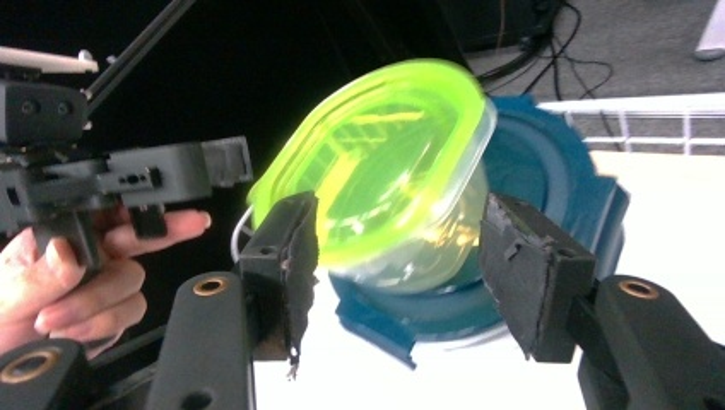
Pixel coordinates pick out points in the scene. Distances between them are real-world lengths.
Input: If I drew a straight line from the spot at column 691, row 294 to the spot at column 524, row 219, how long would it be? Roughly is fine.
Output: Roughly 35 cm.
Input: How far back from the spot at column 524, row 219 is the spot at column 575, row 46 along the optical axis? Roughly is fine.
Output: Roughly 164 cm.
Input: Report the depth value at the spot at column 62, row 250. Roughly is fine.
Output: Roughly 20 cm.
Input: please estimate depth for the spot at column 691, row 294
Roughly is fine.
Output: Roughly 32 cm.
Input: The spot at column 62, row 250 is how far from the spot at column 689, row 274? Roughly is fine.
Output: Roughly 48 cm.
Input: How far from the camera would you say the spot at column 176, row 127 is? Roughly is fine.
Output: Roughly 106 cm.
Input: Does the spot at column 722, row 173 lie beyond 70 cm of the camera? (Y/N)
Output: N.
